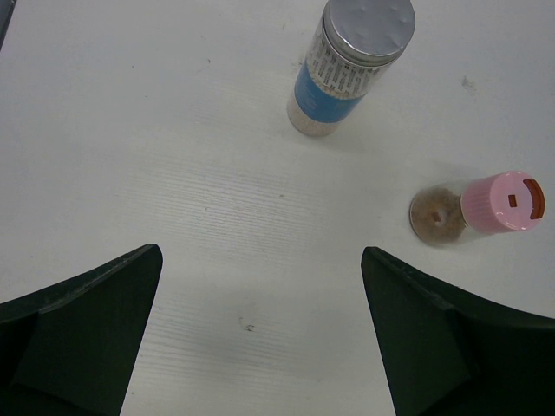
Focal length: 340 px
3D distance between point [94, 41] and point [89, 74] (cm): 4
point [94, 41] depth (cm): 34
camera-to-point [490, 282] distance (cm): 35
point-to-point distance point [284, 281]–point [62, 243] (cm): 21
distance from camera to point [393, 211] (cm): 35
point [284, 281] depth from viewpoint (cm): 33
